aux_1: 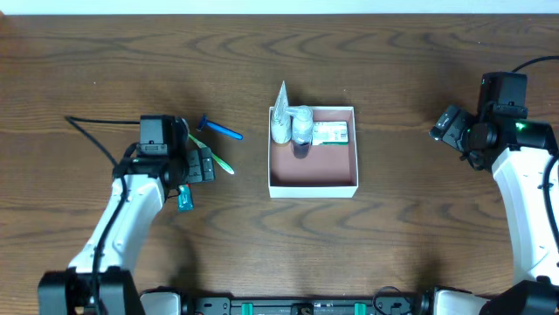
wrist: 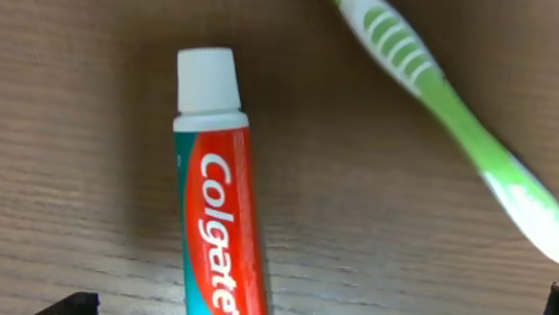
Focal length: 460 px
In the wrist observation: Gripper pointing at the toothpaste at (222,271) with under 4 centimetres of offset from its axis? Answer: Yes.
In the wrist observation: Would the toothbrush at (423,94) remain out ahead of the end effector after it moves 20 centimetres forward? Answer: No.
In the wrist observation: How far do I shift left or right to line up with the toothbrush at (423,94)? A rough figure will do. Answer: 4 centimetres to the right.
